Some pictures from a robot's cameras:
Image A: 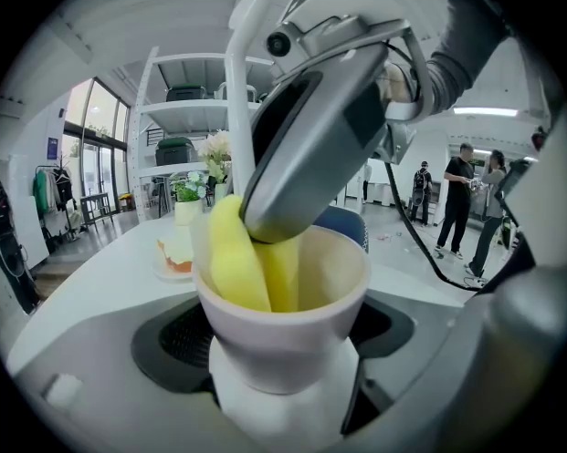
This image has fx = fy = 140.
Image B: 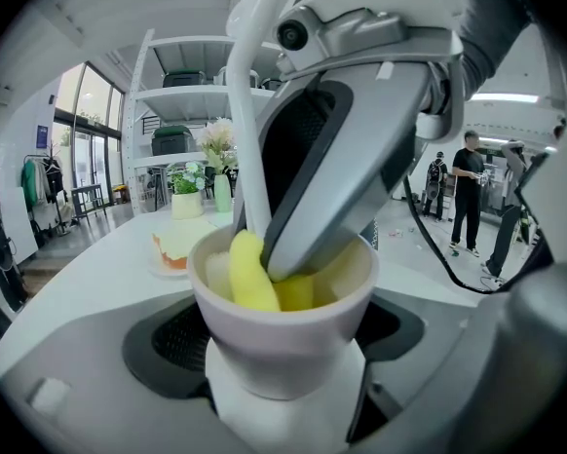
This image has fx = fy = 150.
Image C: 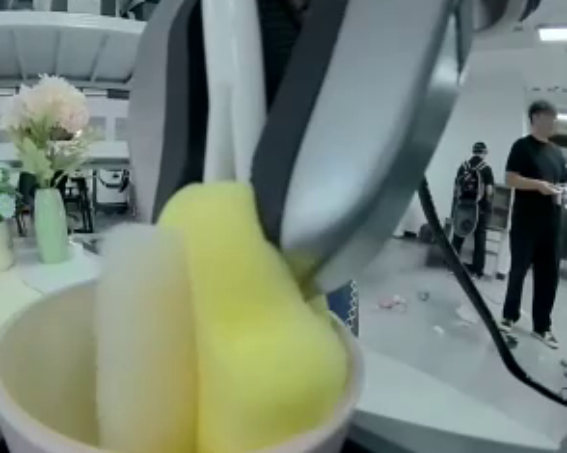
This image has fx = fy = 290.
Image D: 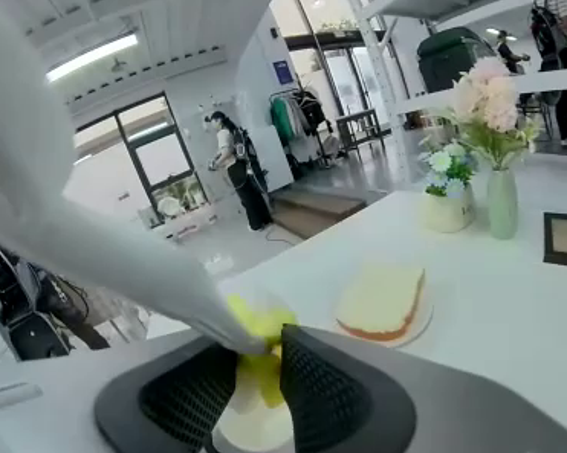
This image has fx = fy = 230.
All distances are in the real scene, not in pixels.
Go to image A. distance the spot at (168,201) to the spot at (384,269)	1.69 m
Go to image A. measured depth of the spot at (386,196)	3.53 m
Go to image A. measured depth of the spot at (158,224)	0.41 m
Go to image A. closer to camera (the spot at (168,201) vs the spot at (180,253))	the spot at (180,253)
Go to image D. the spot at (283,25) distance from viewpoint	3.71 m
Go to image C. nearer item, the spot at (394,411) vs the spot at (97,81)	the spot at (394,411)
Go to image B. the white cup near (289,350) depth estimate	0.04 m
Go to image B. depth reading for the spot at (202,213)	0.45 m
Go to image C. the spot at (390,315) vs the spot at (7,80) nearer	the spot at (7,80)
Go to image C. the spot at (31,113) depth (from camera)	0.27 m
